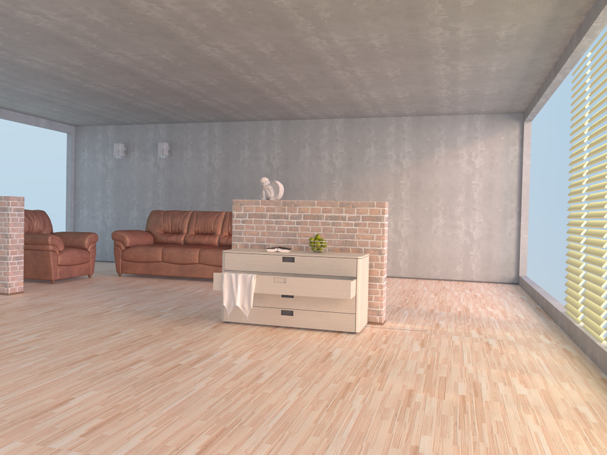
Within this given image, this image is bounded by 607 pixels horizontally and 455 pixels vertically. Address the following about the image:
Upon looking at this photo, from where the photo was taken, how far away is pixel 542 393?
2802 millimetres

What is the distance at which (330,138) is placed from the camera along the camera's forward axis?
8339 mm

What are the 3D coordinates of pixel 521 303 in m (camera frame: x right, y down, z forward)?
(2.44, 0.85, 5.89)

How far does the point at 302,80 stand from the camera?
6007 mm

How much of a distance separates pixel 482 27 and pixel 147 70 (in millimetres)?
3481

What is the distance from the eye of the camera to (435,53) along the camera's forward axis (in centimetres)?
491

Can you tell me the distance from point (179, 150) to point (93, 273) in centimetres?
279

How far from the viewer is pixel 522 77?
5691 mm

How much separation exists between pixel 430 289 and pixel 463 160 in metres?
2.15

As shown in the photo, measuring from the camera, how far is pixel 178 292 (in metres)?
6.09

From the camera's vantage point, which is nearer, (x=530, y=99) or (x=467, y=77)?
(x=467, y=77)

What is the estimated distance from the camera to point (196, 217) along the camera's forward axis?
26.0 feet

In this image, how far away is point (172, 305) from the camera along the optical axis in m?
5.22

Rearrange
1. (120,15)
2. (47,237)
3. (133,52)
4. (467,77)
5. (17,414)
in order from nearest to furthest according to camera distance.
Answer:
(17,414), (120,15), (133,52), (467,77), (47,237)

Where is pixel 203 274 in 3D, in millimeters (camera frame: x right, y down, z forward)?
(-1343, 634, 7069)

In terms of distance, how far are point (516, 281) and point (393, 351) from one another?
4.69 metres

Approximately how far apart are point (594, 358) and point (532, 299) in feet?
9.40

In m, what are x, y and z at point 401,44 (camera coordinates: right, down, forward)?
(0.87, -1.63, 4.68)

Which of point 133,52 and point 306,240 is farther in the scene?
point 133,52

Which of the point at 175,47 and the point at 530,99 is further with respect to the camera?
the point at 530,99

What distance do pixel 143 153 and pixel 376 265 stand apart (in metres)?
6.12

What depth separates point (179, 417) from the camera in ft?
7.72

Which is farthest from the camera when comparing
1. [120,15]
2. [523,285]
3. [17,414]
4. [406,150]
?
[406,150]
